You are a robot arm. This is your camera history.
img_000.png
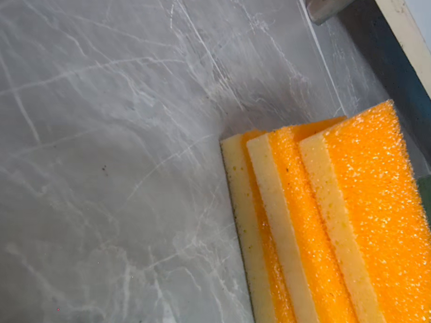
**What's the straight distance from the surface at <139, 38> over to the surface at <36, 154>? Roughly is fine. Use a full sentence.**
The surface at <139, 38> and the surface at <36, 154> sit about 71 millimetres from each other.

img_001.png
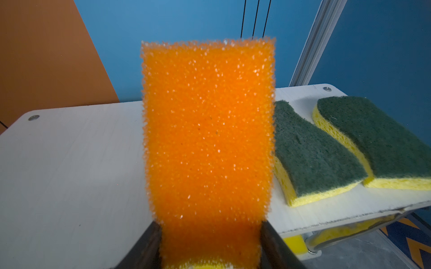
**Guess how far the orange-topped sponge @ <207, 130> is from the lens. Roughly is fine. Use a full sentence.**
The distance between the lens and the orange-topped sponge @ <207, 130> is 69 millimetres.

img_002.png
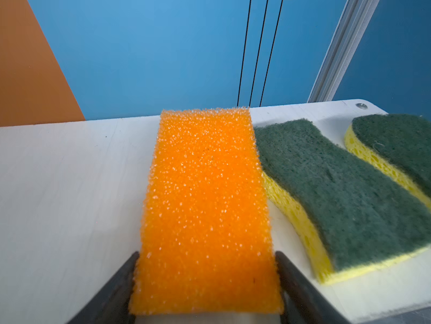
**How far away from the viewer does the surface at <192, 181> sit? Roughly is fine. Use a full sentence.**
From the look of it, the surface at <192, 181> is 92 millimetres from the camera.

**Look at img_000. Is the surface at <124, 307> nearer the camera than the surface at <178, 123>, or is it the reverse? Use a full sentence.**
Comparing how far the surface at <124, 307> and the surface at <178, 123> are from the camera, the nearer is the surface at <124, 307>.

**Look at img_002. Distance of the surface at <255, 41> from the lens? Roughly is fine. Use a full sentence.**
The camera is separated from the surface at <255, 41> by 370 millimetres.

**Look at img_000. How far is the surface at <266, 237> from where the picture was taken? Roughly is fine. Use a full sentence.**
The z-distance from the camera to the surface at <266, 237> is 159 millimetres.

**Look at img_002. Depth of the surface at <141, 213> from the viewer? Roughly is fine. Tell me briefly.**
The surface at <141, 213> is at a depth of 126 millimetres.

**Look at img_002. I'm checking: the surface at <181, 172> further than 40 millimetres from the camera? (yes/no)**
yes

